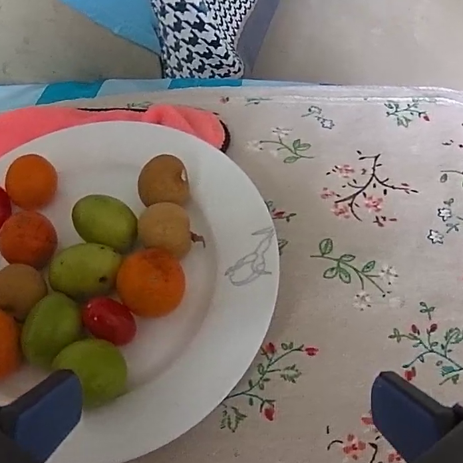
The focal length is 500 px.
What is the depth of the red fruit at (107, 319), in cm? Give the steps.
Physical size: about 2.6 cm
Endpoints: (83, 307), (135, 333)
Apparent size = sqrt((135 - 83)^2 + (333 - 307)^2) = 58 px
Distance = focal length * physical size / apparent size = 500 * 2.6 / 58 = 22.4 cm
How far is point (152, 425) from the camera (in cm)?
20.1
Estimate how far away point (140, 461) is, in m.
0.202
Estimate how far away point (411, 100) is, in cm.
32.2
